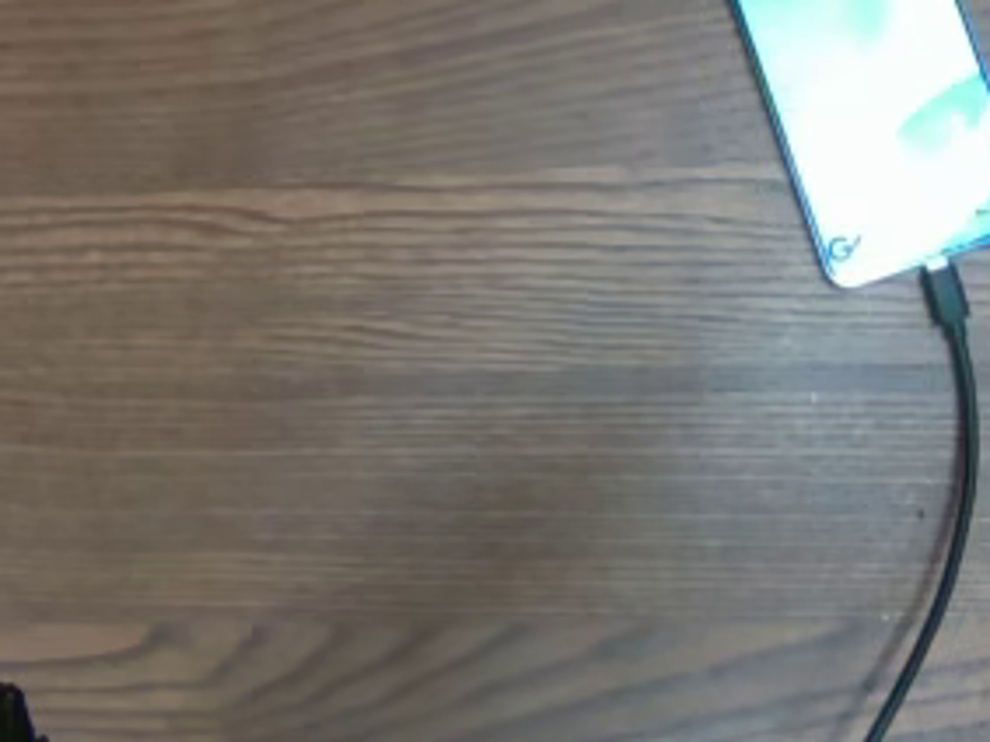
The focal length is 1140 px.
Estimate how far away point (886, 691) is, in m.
0.40
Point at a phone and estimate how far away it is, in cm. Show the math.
Position in the image: (879, 89)
Edge pixels: (764, 88), (965, 17)
Apparent size = sqrt((965 - 764)^2 + (88 - 17)^2) = 213 px
Actual size ≈ 7.4 cm
Distance from the camera = focal length * actual size / apparent size = 1140 * 7.4 / 213 = 39.6 cm
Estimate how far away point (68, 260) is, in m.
0.43
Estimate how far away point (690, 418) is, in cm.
40.7
